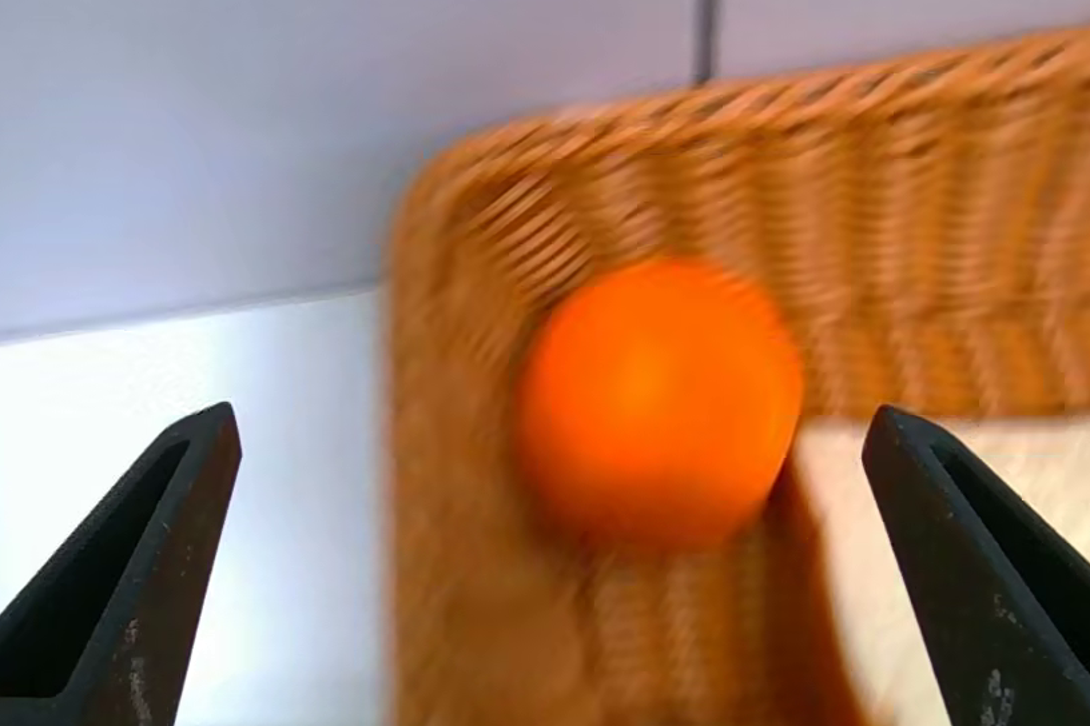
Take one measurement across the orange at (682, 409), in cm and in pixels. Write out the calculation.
Actual span ≈ 7.1 cm
Opposite edges: (527, 361), (792, 444)
Span in pixels = √((792 − 527)² + (444 − 361)²) = 278 px
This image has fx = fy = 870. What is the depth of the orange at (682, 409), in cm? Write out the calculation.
Distance from the camera = focal length × actual span ÷ span in pixels = 870 × 7.1 ÷ 278 = 22.2 cm
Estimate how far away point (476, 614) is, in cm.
21.7
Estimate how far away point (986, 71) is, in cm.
20.2
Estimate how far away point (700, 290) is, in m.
0.222
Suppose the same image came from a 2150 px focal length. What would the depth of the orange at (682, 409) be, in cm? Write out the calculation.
Distance from the camera = focal length × actual span ÷ span in pixels = 2150 × 7.1 ÷ 278 = 54.9 cm
